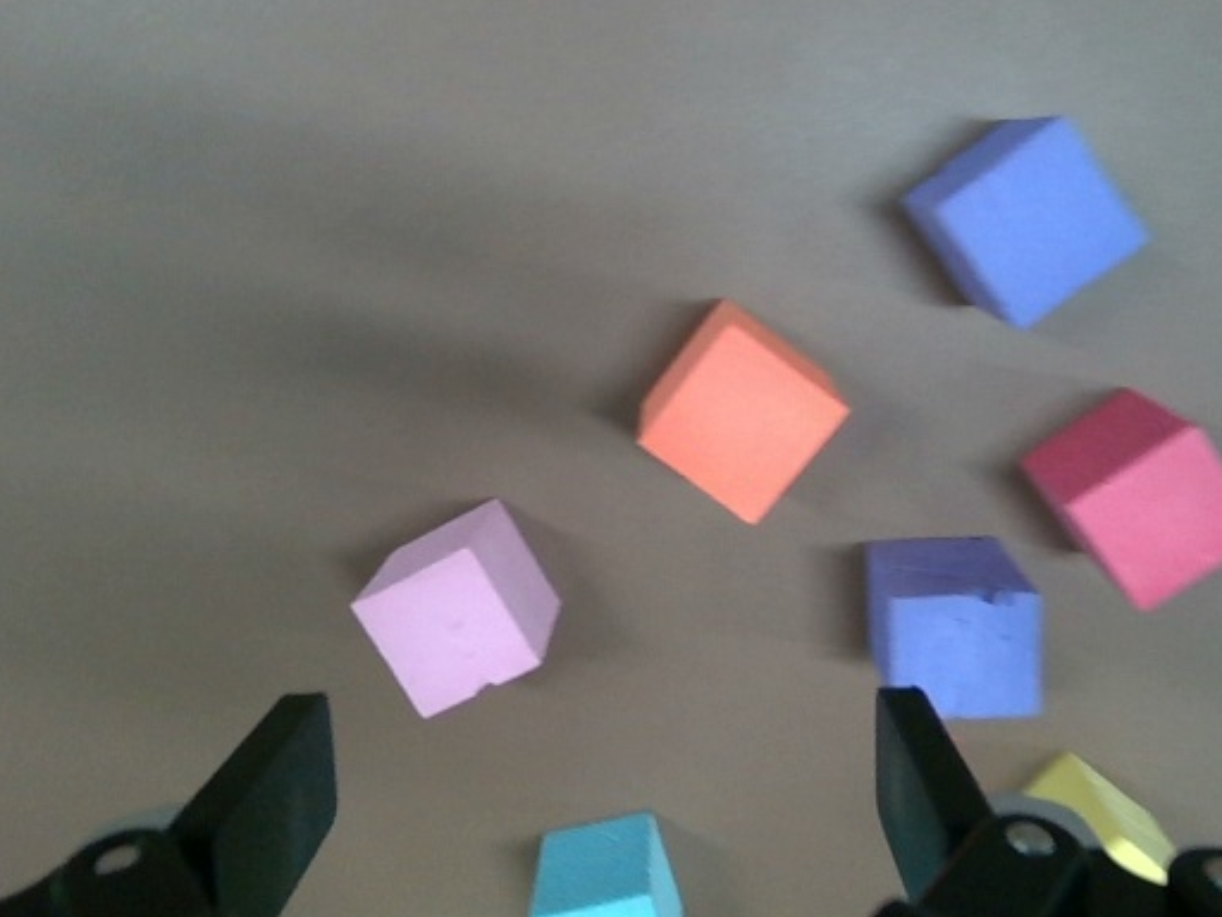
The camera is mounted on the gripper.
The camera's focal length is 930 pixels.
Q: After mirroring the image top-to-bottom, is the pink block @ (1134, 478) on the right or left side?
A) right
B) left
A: A
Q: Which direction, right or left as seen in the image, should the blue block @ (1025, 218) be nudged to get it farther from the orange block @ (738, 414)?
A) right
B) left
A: A
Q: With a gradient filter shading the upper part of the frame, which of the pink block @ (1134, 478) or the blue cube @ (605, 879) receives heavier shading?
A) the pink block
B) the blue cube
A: A
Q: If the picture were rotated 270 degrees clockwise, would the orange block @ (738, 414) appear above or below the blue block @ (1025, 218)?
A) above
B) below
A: B
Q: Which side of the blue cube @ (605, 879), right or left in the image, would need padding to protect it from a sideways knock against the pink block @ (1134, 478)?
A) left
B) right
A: B
